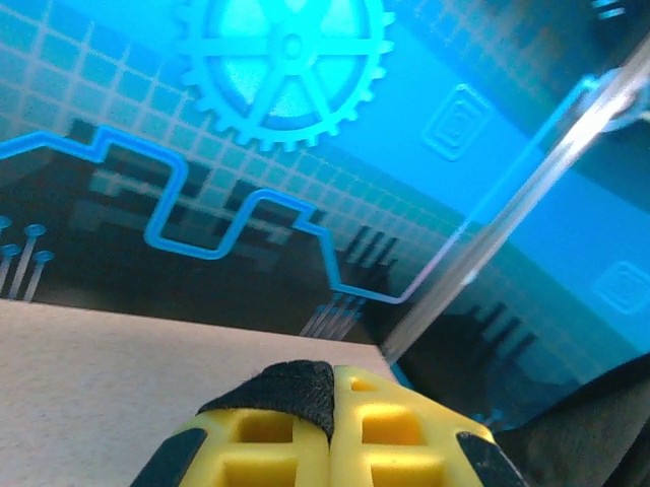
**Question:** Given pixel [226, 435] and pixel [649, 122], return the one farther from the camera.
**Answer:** Pixel [649, 122] is further.

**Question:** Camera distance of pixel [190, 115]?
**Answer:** I'd say 50.4 centimetres.

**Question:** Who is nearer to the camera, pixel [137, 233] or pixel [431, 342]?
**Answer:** Pixel [137, 233].

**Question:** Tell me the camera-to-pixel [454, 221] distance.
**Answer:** Depth: 83.7 centimetres.

